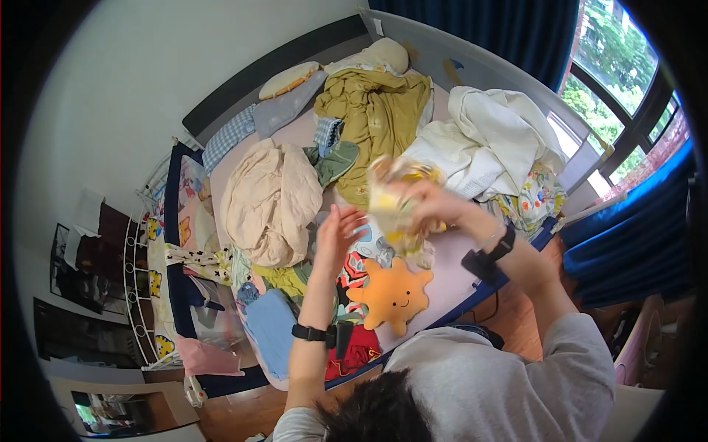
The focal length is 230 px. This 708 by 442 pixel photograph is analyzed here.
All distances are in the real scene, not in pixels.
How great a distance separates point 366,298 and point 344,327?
493 millimetres

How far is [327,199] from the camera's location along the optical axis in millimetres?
1170

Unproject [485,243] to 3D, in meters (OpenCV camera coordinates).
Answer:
(0.206, 0.020, 0.327)

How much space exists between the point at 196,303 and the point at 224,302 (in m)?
0.212

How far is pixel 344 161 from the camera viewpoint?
3.382ft

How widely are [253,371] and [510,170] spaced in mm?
1484

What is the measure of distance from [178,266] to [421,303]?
111.1 cm

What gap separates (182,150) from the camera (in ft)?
4.060

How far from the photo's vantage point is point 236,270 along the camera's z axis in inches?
42.20

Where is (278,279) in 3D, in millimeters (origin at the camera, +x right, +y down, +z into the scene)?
(-392, 237, 1041)

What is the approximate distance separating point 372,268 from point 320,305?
51.3 cm

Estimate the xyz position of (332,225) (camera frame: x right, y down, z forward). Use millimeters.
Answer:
(-44, -10, 376)

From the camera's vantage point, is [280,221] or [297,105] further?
[297,105]

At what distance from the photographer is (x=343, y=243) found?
45.7 cm

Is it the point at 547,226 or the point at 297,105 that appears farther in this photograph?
the point at 297,105

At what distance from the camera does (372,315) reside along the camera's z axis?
0.839 metres

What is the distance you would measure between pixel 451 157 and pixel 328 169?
57.5 cm

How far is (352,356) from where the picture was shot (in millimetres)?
804

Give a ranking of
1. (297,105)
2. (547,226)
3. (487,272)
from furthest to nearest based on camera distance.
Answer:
(297,105)
(547,226)
(487,272)

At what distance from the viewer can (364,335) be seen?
84.2cm

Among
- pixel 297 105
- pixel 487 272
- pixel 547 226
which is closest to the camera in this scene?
pixel 487 272

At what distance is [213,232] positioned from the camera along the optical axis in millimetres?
1280
